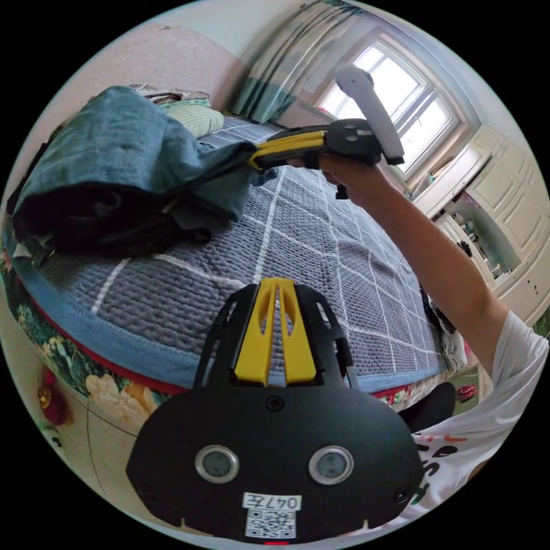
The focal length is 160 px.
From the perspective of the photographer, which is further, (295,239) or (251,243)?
(295,239)

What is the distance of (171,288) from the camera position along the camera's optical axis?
6.69 inches

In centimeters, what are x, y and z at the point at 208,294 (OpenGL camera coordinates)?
(-8.6, -1.9, -19.0)

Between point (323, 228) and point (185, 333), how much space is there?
16.28 inches

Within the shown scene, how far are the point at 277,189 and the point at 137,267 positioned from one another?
0.41 meters

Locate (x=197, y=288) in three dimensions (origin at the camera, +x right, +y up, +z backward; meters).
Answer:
(-0.099, -0.012, -0.187)

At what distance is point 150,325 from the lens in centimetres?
13.7

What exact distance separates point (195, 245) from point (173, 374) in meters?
0.17

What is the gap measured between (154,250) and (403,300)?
772mm

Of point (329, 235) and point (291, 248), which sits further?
point (329, 235)

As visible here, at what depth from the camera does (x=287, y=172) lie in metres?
0.55

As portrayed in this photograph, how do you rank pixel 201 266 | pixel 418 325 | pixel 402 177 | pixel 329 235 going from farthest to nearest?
pixel 402 177 > pixel 418 325 > pixel 329 235 > pixel 201 266

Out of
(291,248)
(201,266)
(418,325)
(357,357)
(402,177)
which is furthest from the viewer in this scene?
(402,177)

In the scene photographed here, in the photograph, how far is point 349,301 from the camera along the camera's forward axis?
32.7 centimetres

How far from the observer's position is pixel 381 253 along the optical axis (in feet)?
2.06

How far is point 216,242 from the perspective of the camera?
237mm

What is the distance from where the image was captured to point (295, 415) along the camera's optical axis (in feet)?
0.14

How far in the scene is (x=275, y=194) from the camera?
0.41m

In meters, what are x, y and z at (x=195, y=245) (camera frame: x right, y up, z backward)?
(-0.120, 0.049, -0.217)

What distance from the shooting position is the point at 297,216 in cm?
40.0

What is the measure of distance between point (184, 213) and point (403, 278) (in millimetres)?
886

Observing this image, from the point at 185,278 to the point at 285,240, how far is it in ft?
0.68
